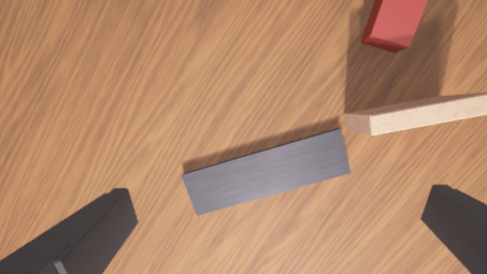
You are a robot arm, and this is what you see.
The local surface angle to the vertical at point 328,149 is 90 deg.
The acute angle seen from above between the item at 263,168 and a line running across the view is 17 deg.
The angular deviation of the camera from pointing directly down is 9 deg.
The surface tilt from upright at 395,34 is 90 deg.
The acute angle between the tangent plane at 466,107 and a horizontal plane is 0 deg.
